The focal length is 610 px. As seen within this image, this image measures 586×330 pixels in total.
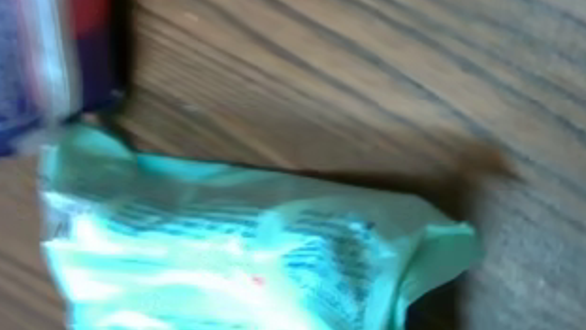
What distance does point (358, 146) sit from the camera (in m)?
0.139

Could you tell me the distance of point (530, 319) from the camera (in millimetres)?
129

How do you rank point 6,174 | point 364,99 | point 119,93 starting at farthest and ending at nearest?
point 6,174 → point 119,93 → point 364,99

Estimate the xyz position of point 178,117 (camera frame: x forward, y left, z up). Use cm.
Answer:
(16.9, 3.0, 1.2)

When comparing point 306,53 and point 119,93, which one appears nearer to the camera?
point 306,53

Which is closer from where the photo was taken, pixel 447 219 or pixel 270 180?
pixel 447 219

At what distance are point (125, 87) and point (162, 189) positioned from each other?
1.55 inches

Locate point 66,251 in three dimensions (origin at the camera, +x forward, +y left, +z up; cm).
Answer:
(15.5, 5.4, -2.1)

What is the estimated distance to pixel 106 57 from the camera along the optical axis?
161 mm

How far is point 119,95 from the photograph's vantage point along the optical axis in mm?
174

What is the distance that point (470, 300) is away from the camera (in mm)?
136

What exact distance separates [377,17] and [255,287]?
0.061 m

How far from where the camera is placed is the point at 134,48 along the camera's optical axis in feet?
0.555

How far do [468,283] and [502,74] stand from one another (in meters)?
0.049

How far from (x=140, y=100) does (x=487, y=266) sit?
10.3 centimetres

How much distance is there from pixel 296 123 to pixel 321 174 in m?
0.013

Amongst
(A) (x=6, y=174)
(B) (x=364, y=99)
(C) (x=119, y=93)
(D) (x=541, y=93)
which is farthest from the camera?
(A) (x=6, y=174)

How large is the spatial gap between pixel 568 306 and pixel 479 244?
0.90 inches

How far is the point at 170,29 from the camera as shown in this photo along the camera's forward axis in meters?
0.159

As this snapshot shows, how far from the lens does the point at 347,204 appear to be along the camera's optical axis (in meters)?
0.128

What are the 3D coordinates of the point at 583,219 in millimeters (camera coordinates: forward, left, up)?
(114, -58, -11)

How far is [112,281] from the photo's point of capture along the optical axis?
151mm
